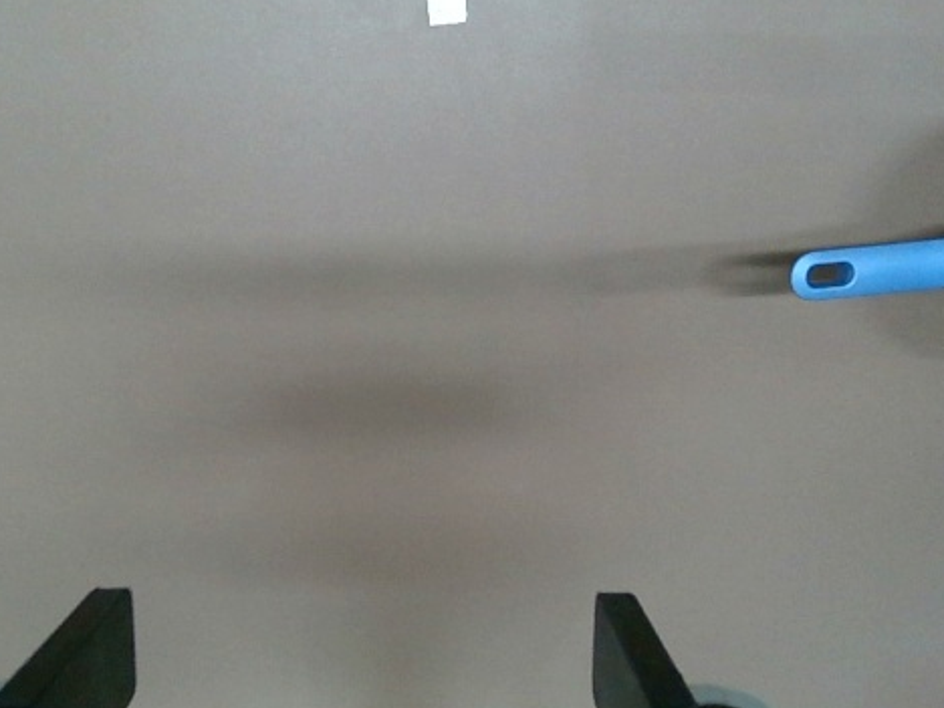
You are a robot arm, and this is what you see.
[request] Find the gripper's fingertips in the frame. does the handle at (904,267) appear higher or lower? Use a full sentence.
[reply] In the frame, the handle at (904,267) appears higher than the gripper's fingertips.
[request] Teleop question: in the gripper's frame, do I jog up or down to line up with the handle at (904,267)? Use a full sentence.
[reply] In the tool frame, the vertical direction toward the handle at (904,267) is up.
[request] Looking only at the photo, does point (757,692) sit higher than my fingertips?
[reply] No.
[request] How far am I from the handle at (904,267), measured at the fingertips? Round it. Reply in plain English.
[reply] Straight-line range from the fingertips to the handle at (904,267): 43 centimeters.
